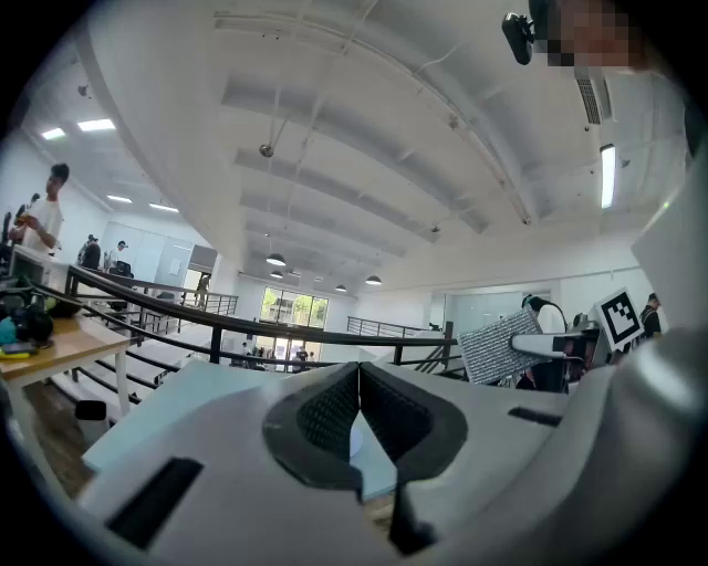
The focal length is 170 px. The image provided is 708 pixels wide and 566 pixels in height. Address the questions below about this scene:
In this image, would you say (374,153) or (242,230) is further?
(242,230)

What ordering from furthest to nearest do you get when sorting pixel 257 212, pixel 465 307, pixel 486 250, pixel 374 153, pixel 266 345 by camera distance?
pixel 266 345
pixel 465 307
pixel 257 212
pixel 486 250
pixel 374 153

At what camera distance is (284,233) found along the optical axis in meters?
5.393

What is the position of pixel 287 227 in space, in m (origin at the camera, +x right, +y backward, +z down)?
(-2.231, -5.066, -1.728)

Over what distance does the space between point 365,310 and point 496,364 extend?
7140mm

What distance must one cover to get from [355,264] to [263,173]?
495.7 centimetres

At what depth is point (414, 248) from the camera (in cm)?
566.2

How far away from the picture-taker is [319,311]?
23.806 ft

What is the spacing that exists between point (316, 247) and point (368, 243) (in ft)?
6.076

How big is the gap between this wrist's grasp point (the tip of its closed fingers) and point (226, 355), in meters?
1.201

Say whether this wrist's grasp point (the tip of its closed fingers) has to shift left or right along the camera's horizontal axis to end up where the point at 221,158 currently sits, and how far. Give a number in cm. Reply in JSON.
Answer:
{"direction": "left", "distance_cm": 259.5}

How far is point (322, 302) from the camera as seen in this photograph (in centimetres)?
730.7

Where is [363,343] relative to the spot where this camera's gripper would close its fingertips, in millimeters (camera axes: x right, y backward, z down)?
(54, -1194, 461)

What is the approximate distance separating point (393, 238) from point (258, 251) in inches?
216.08

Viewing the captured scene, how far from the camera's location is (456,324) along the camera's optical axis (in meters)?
5.521

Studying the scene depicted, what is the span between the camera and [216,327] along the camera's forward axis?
0.839 m

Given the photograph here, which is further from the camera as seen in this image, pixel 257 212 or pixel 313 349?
pixel 313 349

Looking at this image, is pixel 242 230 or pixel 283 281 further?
pixel 283 281

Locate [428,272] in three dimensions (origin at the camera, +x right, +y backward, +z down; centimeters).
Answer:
(235.6, -513.0, -24.8)

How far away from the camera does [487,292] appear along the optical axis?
4892 millimetres

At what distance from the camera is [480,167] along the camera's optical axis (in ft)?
7.178

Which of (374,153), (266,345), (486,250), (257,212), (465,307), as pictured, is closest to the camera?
(374,153)

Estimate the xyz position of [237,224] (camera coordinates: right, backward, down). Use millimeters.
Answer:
(-3665, -4399, -1714)

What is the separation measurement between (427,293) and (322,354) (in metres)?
5.040

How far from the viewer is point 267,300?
6601mm

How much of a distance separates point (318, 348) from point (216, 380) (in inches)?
274.86

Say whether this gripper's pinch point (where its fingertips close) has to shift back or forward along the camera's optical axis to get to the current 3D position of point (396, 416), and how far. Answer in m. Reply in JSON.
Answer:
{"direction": "back", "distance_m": 0.042}
